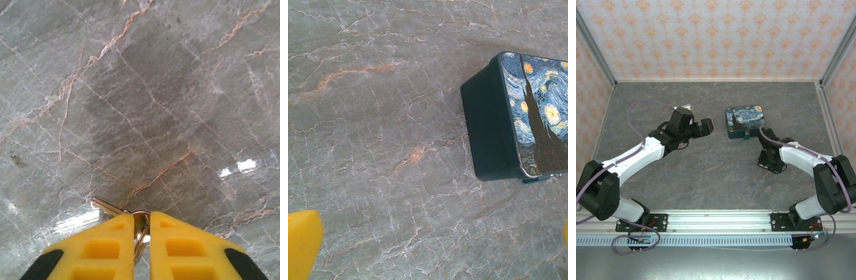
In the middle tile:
**What's the sideways correction so the jaws line up with the starry-night box at <560, 115>?**
Right: 5.0 in

**Still short of the starry-night box at <560, 115> after the jaws advance 10 in straight ahead? Answer yes or no.**
No

